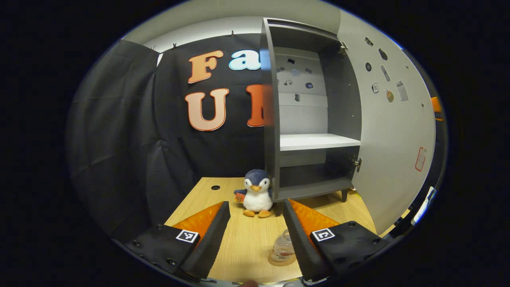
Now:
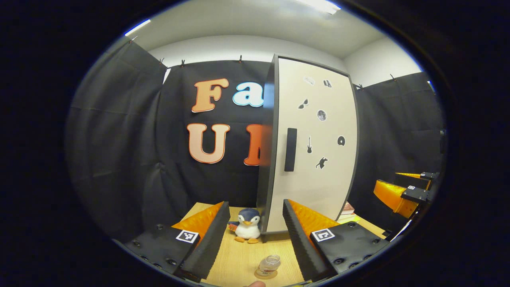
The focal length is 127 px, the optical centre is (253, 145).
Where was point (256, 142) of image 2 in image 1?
[258, 102]
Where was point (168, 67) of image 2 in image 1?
[160, 53]
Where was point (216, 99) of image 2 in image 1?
[211, 68]
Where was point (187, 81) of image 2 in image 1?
[181, 59]
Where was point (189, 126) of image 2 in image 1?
[186, 97]
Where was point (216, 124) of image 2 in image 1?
[214, 90]
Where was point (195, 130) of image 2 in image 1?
[194, 99]
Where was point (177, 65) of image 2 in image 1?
[169, 49]
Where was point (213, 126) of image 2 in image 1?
[212, 92]
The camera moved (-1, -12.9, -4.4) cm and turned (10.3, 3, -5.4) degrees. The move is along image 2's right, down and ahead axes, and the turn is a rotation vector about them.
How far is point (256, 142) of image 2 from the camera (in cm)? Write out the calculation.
Match in image 1: (258, 102)
Lens distortion: too large to triangulate
Estimated depth ≈ 84.7 cm
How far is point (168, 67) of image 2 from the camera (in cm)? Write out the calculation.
Match in image 1: (160, 53)
Lens distortion: too large to triangulate
Estimated depth ≈ 74.7 cm
